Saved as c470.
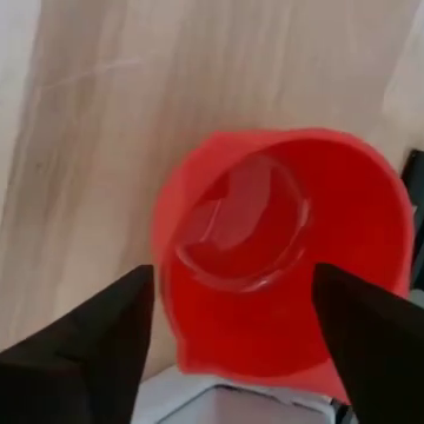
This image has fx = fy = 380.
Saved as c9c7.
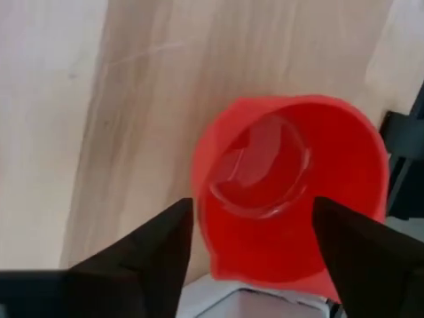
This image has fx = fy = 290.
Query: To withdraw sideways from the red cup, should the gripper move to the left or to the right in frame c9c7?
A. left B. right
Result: A.
